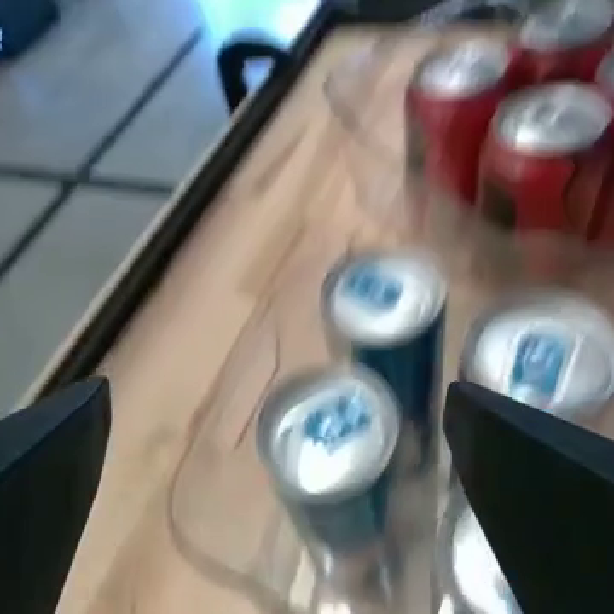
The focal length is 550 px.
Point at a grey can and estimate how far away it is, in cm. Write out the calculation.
Pixel: (330, 417)
Endpoints: (321, 371), (342, 551)
Span in the image = sqrt((342 - 321)^2 + (551 - 371)^2) = 181 px
Real span: about 7.1 cm
Depth = focal length * real span / span in the image = 550 * 7.1 / 181 = 21.6 cm
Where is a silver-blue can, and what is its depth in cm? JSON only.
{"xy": [386, 289], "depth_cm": 23.5}
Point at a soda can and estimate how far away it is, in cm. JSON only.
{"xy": [563, 43], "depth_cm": 33.7}
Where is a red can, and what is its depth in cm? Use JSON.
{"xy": [457, 87], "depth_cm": 35.8}
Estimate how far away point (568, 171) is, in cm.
31.3
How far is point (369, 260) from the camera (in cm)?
24.9
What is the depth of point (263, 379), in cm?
38.6
